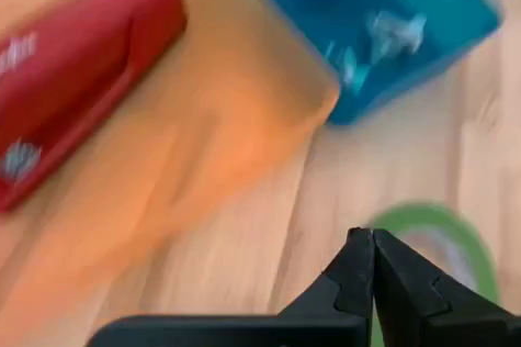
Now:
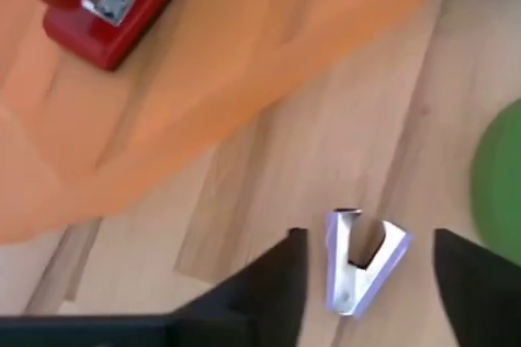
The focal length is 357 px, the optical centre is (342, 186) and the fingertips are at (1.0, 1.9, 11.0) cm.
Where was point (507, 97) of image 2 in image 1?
[366, 214]
